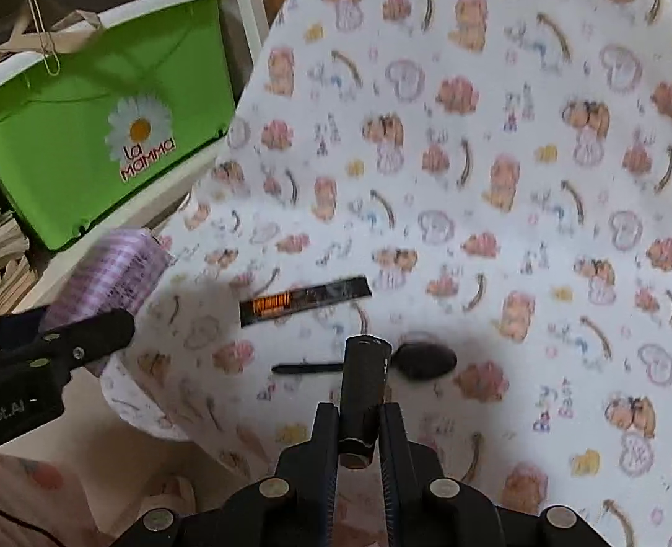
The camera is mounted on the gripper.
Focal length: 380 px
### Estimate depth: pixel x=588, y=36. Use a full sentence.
The range from the camera to pixel x=588, y=36 is 182 millimetres.

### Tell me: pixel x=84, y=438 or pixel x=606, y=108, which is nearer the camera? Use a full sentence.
Looking at pixel x=84, y=438 and pixel x=606, y=108, what sits nearer the lens is pixel x=606, y=108.

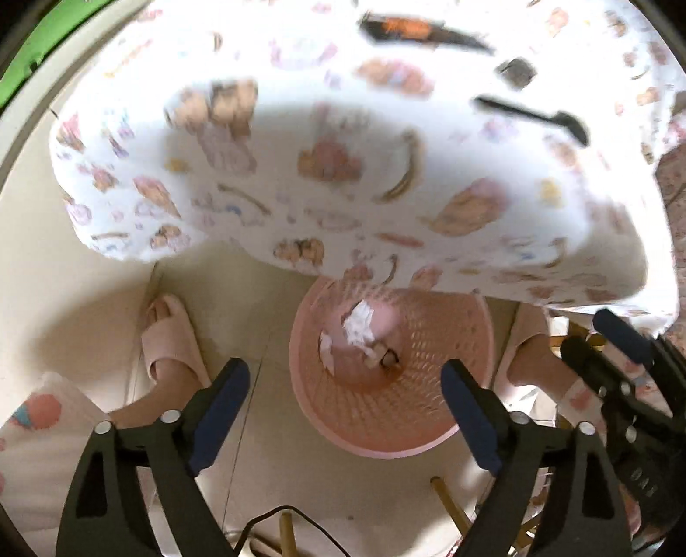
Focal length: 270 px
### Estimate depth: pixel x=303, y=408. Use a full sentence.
The range from the camera to pixel x=303, y=408 is 247 millimetres.

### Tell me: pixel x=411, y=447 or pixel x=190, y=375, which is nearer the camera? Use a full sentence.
Looking at pixel x=411, y=447 and pixel x=190, y=375, what sits nearer the lens is pixel x=411, y=447.

